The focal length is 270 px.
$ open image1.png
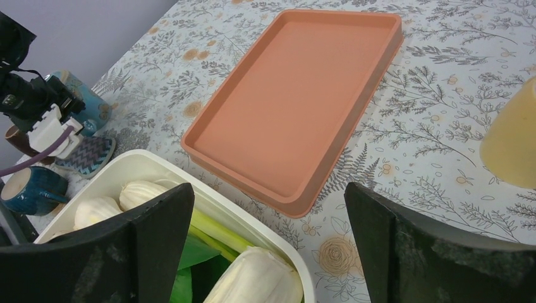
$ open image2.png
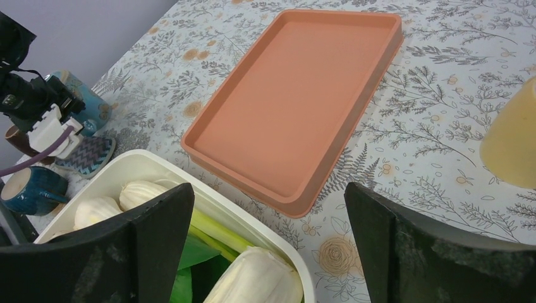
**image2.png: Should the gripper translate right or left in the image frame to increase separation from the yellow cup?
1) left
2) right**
1

